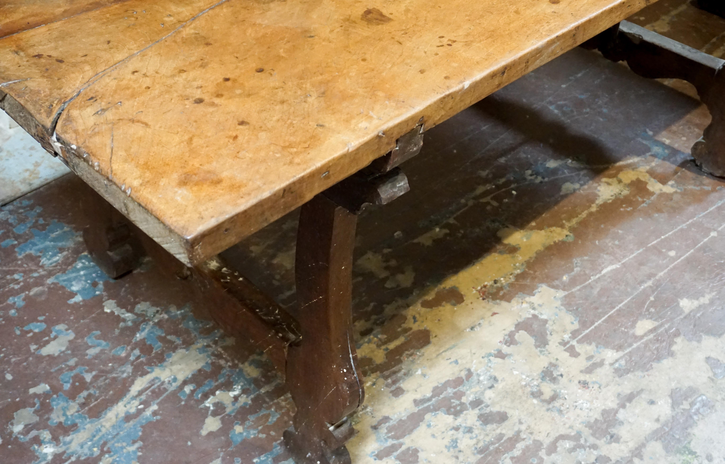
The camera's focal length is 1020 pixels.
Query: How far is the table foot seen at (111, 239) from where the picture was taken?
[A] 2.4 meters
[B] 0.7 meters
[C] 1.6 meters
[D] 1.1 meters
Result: A
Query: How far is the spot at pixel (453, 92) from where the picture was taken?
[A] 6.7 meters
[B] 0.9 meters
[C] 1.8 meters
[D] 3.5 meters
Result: C
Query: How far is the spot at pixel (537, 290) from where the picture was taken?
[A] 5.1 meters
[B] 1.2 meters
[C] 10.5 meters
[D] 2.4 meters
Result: D
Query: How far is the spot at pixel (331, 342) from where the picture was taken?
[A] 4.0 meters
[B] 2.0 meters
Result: B
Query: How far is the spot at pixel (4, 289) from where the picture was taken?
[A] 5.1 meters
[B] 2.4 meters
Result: B
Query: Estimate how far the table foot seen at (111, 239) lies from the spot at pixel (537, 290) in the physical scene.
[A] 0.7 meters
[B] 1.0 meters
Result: B
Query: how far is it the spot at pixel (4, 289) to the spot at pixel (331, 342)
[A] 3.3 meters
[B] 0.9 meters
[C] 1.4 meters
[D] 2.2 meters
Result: B
